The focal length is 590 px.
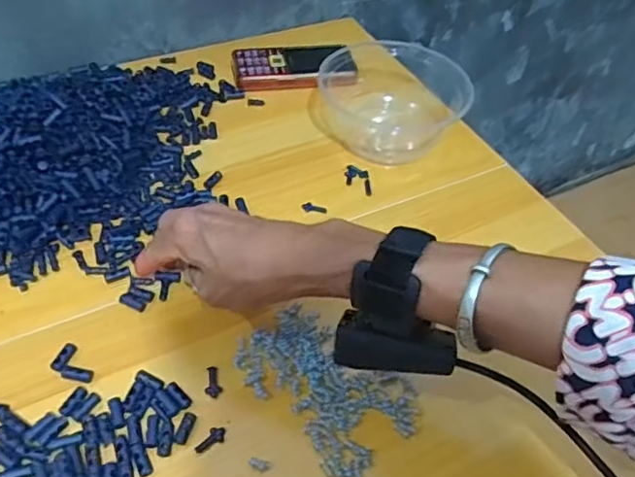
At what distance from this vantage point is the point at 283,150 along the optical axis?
0.555m

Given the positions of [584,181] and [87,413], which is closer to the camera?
[87,413]

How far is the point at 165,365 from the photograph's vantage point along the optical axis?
15.36 inches

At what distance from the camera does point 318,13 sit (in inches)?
27.74

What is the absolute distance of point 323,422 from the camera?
1.209 feet

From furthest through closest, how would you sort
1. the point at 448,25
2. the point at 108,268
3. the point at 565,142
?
the point at 565,142 → the point at 448,25 → the point at 108,268

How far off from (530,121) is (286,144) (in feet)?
2.262

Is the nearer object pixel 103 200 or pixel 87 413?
pixel 87 413

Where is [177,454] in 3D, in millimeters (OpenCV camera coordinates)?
(-83, 127, 353)

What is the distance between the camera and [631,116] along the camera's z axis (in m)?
1.247

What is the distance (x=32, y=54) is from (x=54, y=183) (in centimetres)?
19.7

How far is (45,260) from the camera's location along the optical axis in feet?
1.456

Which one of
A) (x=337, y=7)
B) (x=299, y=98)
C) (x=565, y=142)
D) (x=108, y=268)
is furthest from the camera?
(x=565, y=142)

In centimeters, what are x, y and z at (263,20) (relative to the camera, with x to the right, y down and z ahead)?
(-6.1, -24.7, 67.1)

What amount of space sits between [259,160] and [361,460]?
28.7cm

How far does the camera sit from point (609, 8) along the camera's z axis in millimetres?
952

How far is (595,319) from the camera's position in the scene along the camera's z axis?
10.05 inches

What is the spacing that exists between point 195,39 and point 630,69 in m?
0.880

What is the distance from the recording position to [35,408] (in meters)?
0.365

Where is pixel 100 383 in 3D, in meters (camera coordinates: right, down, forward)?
(-0.137, 0.092, 0.379)

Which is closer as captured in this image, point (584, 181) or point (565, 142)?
point (565, 142)

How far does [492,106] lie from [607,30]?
233 millimetres

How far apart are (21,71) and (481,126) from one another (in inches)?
28.35
